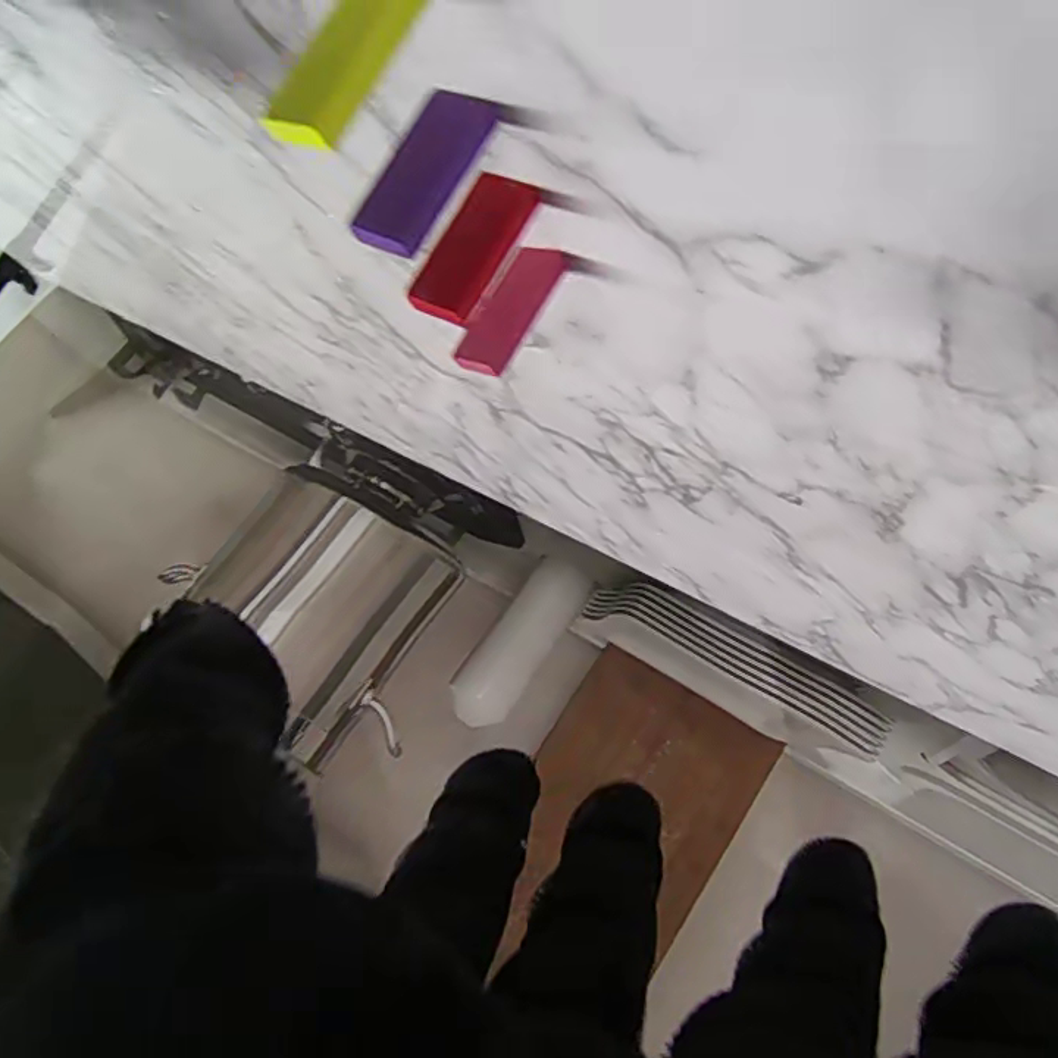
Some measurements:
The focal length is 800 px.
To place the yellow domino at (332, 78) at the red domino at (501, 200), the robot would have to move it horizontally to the right in the image.
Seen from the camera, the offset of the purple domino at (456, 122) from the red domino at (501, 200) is 0.010 m left, 0.008 m up and 0.025 m back.
